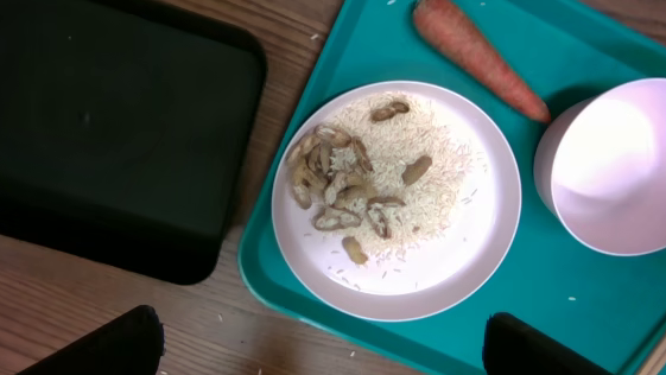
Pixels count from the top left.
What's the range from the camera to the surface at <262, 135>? 11.8in.
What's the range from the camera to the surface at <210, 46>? 11.1in.
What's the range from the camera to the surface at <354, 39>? 11.1in.
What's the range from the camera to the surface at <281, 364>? 13.4in.
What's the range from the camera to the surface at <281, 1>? 11.0in.
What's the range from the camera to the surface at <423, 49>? 11.2in.
